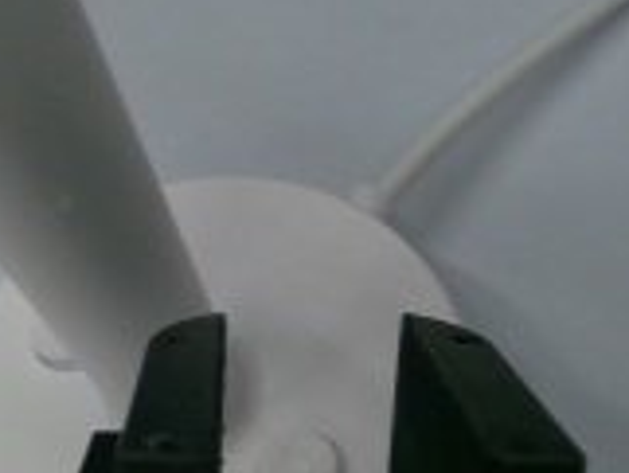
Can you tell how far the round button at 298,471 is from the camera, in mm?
It's 135 millimeters away.
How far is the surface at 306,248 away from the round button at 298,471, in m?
Estimated: 0.045 meters.
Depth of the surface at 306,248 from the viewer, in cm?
I'd estimate 16.3 centimeters.
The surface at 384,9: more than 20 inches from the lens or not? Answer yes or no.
no
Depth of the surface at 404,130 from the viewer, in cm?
The depth is 21.6 centimeters.
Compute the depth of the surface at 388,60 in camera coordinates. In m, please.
About 0.230 meters from the camera.
